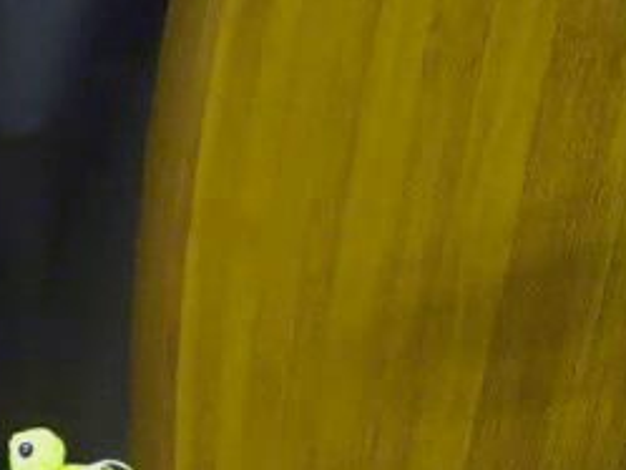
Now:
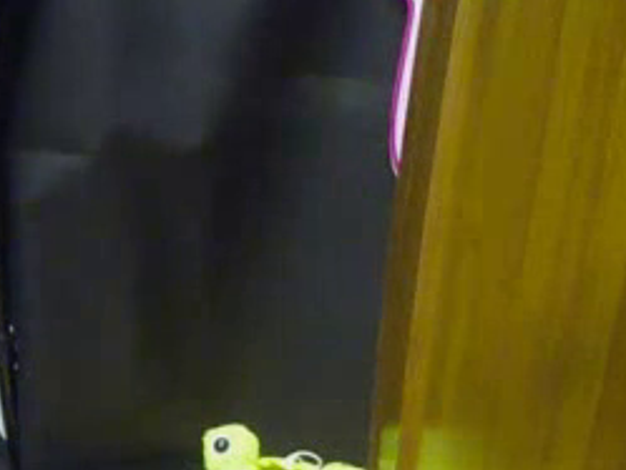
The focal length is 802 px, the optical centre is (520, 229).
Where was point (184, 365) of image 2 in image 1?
[21, 362]
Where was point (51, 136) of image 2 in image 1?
out of view
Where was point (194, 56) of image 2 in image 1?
[30, 39]
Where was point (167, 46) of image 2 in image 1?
[3, 28]
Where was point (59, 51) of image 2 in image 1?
out of view
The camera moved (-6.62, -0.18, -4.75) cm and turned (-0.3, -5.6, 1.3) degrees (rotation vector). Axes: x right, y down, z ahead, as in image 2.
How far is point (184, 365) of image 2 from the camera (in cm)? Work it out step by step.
Same point in image 1: (21, 362)
Lens distortion: too large to triangulate
Estimated depth: about 70.8 cm
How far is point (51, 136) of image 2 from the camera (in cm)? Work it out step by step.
Same point in image 1: out of view, so can't triangulate
Estimated depth: about 57.6 cm
